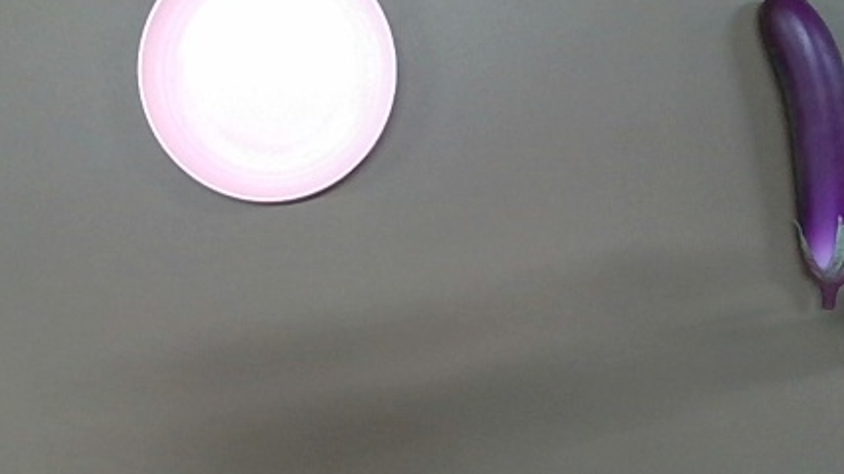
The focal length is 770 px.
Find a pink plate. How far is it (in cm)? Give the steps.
Location: (265, 66)
Opposite edges: (139, 70), (394, 70)
Size in the image = 394 − 139 = 255 px
Physical size ≈ 19.6 cm
Distance = focal length × physical size / size in the image = 770 × 19.6 / 255 = 59.2 cm
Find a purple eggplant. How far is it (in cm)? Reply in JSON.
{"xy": [797, 38], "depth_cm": 55.4}
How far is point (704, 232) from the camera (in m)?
0.61
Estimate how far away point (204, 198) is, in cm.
62.1
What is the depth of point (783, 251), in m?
0.61
